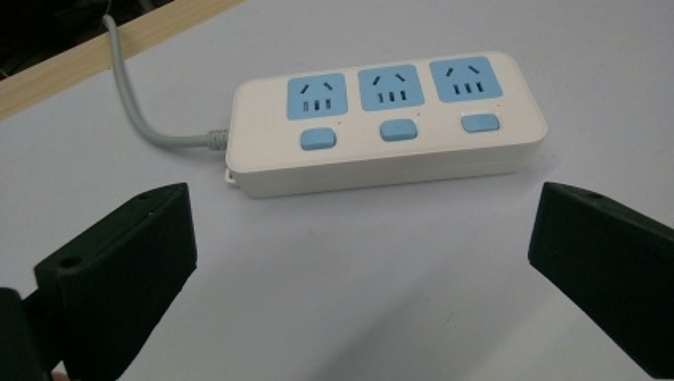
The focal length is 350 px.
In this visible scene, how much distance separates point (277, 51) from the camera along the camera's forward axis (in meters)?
0.272

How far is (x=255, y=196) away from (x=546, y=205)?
149 mm

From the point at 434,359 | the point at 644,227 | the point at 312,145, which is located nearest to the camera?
the point at 644,227

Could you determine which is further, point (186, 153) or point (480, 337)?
point (186, 153)

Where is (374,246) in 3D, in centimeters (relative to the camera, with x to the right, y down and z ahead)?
(2.0, 3.0, 17.9)

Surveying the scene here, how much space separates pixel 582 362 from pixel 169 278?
0.164 meters

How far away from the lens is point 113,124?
0.247 metres

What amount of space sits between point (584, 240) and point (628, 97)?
0.196m

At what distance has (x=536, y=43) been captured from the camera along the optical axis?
245mm

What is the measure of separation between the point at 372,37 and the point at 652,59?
188 mm

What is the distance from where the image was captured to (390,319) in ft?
0.524

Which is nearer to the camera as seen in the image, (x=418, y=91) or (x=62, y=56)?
(x=418, y=91)

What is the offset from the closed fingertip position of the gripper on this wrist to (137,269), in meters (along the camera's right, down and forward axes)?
(-0.051, 0.010, -0.043)

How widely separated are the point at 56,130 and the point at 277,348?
23.0 centimetres

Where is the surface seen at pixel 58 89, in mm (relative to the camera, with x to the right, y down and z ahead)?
(-236, -85, 290)

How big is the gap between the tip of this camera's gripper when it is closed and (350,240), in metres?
0.073

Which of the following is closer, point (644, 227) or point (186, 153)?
point (644, 227)

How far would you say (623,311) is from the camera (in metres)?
0.070

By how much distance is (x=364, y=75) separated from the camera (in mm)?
204

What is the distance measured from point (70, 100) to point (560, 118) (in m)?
0.348

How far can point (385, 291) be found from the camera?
0.167 meters

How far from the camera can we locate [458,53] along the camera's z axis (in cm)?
24.9

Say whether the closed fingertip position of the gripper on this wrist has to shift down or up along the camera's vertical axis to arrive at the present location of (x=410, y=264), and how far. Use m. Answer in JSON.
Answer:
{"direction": "down", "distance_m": 0.031}

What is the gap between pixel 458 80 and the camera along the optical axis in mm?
195

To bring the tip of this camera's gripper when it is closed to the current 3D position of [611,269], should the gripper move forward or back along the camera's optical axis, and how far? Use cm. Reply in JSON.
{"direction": "back", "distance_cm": 4.1}

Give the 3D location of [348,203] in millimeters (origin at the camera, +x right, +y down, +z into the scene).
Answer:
(8, 8, 194)

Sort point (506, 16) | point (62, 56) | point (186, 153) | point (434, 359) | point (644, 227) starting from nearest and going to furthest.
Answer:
point (644, 227) → point (434, 359) → point (186, 153) → point (506, 16) → point (62, 56)
